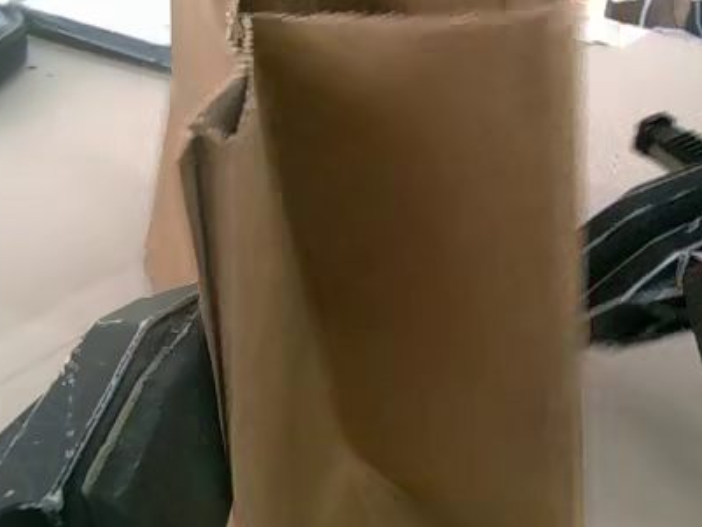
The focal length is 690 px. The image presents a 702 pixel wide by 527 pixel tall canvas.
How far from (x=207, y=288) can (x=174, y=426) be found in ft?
0.044

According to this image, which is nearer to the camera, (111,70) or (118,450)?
(118,450)

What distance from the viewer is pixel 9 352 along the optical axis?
0.808ft

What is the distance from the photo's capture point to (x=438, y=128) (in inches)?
3.21

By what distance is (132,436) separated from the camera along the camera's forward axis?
63 millimetres

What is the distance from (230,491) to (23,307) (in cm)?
21.5

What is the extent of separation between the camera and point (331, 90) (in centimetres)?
8.3

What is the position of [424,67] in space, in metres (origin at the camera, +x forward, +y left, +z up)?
(0.077, -0.008, 0.022)

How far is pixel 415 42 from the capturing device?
7.6cm

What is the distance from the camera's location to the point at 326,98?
8.3 cm

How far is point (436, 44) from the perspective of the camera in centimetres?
7.5

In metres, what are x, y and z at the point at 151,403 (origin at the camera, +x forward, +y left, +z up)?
(0.065, 0.018, -0.013)

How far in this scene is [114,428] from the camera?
63 millimetres

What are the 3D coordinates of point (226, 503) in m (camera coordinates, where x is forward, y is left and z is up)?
(0.079, 0.014, -0.027)

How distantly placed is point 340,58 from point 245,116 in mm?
18

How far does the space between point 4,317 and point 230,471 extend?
21.4 cm

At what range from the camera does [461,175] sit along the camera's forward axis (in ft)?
0.278
